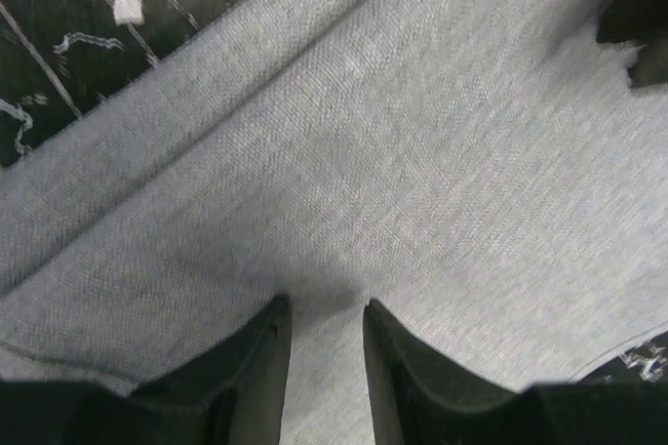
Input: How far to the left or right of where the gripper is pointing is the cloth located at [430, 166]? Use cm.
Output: Right 3.4 centimetres
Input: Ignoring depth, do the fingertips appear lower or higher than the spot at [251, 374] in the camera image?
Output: Higher
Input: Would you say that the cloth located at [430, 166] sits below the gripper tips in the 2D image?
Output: No
